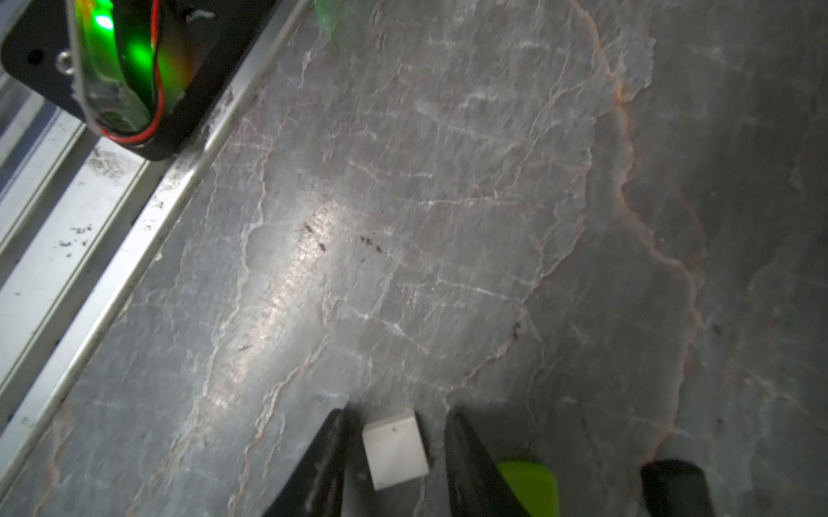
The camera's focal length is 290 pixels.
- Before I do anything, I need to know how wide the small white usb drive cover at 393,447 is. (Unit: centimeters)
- about 1.9 centimeters
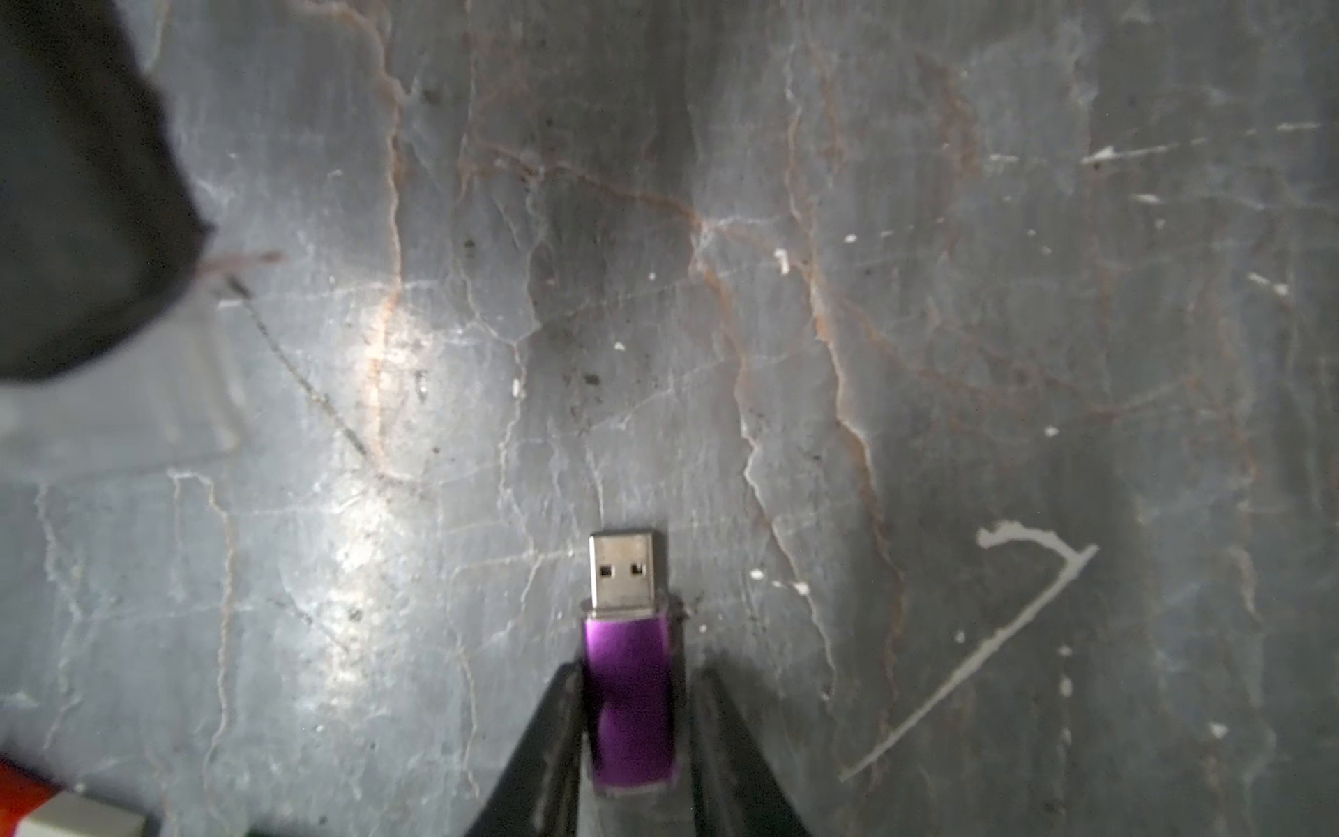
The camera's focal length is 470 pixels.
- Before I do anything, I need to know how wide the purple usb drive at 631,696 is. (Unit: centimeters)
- about 1.7 centimeters
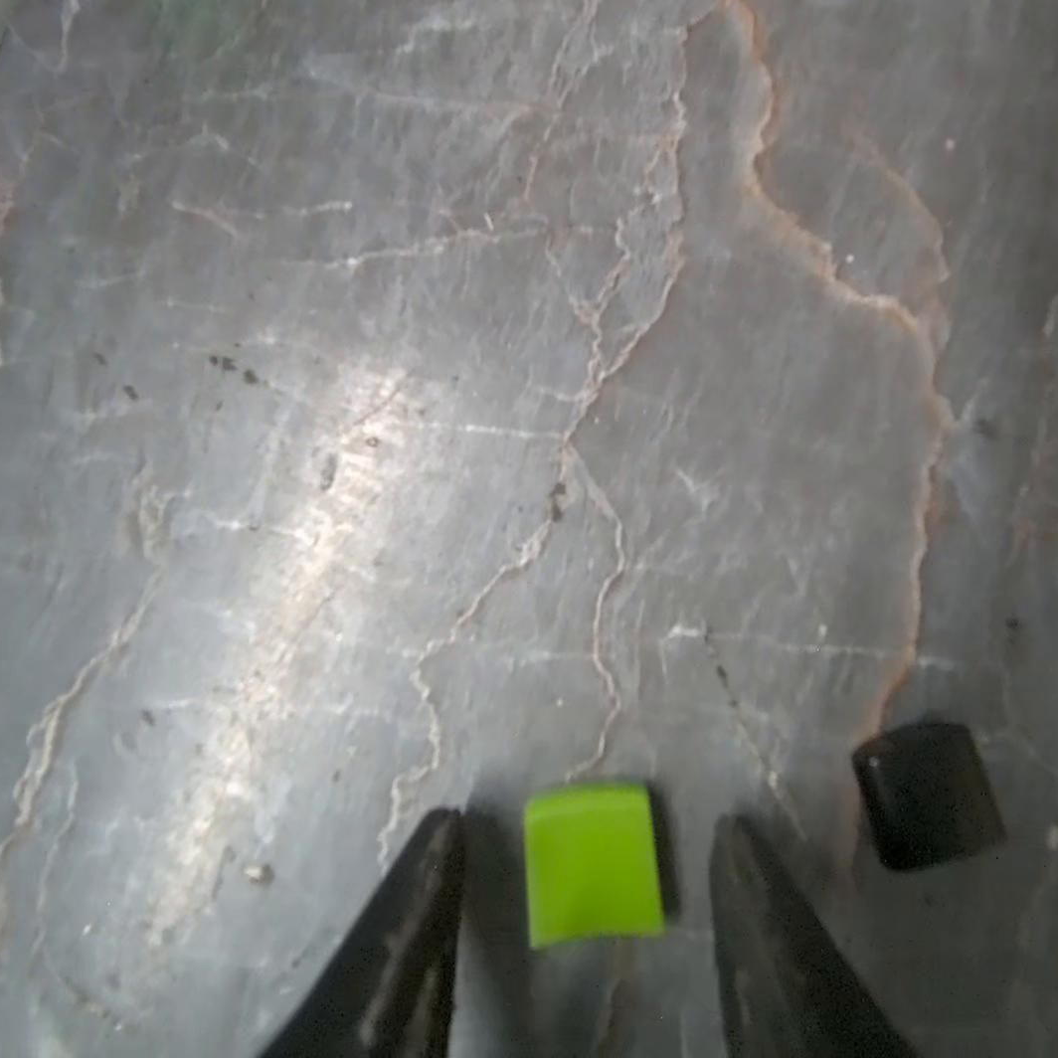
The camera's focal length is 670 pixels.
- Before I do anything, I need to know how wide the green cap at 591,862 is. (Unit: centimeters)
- about 1.8 centimeters
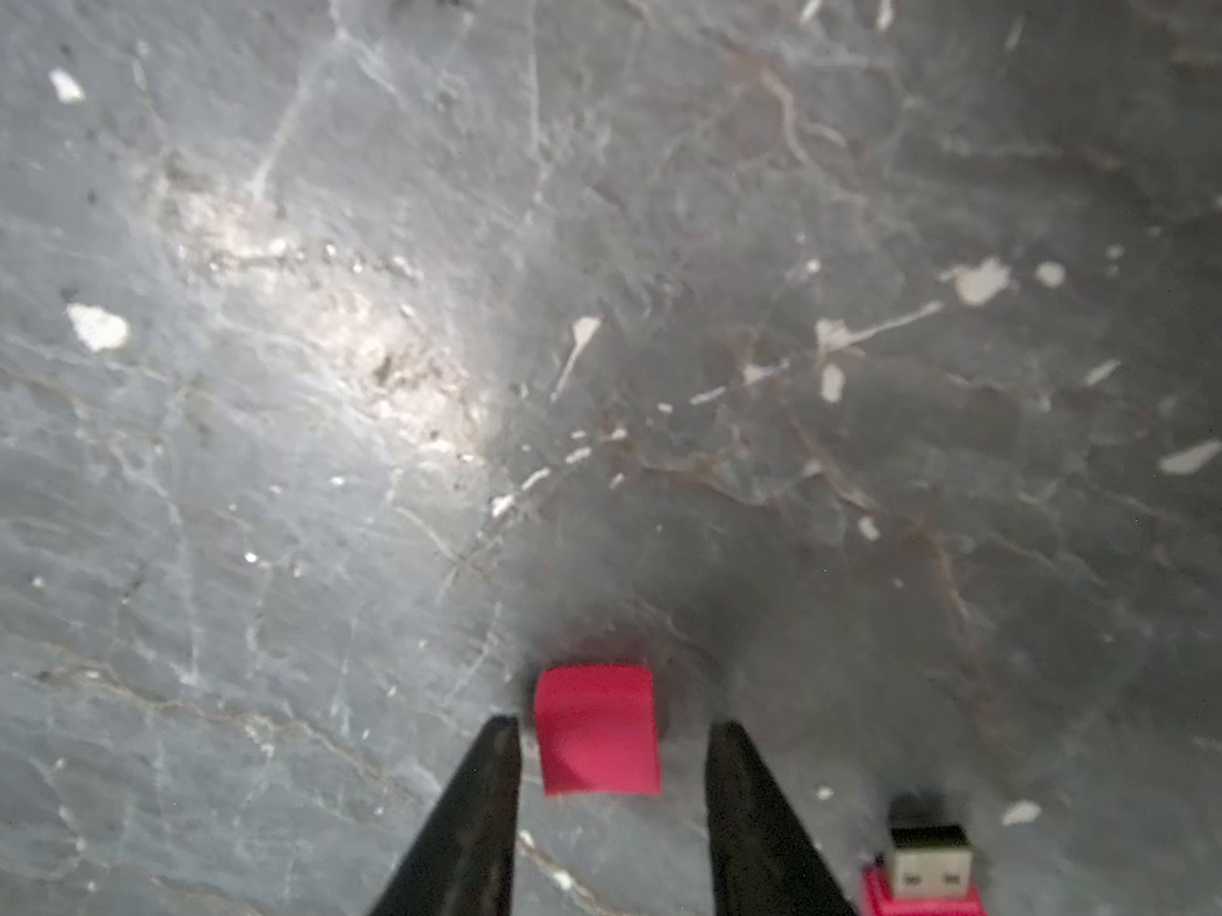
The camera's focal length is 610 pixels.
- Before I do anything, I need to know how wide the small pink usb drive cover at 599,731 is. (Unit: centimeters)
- about 1.9 centimeters
